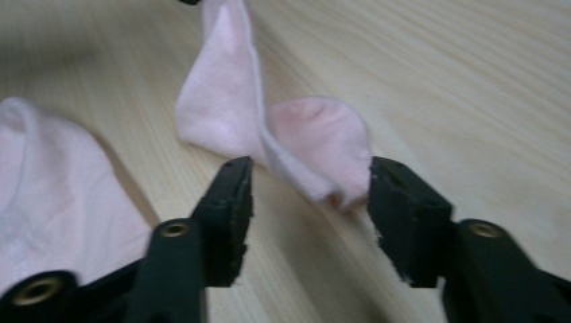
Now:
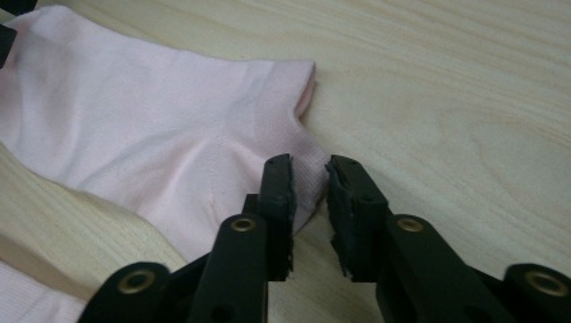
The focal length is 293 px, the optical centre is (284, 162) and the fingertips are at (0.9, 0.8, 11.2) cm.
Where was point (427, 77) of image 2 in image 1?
[555, 170]
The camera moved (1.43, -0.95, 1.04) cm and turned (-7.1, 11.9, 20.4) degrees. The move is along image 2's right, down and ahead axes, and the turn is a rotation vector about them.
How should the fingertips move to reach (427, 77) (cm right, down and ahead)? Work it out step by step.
In image 1: (555, 170)
Lens distortion: small
With the camera's turn undone = (555, 170) rotated by (7.1, -11.9, -20.4) degrees = (447, 62)
Disparity in x = 447 − 427 = 20 px
Pixels from centre = 447 − 284 = 163 px
Depth = (focal length × move right − pixels from centre × move ahead) ÷ disparity = (293 × 1.43 − 163 × 1.04) ÷ 20 = (418.99 − 169.52) ÷ 20 = 249.47 ÷ 20 = 12.5 cm
Right of the camera = (x − centre x) × depth ÷ focal length = (427 − 284) × 12.5 ÷ 293 = 6.1 cm
Down from the camera = (y − centre y) × depth ÷ focal length = (77 − 162) × 12.5 ÷ 293 = -3.6 cm
From the fingertips = (right, down, depth) − fingertips = (6.1, -3.6, 12.5) − (0.9, 0.8, 11.2) = (5.2, -4.4, 1.3) cm
Would closing now pinch that exact spot? no
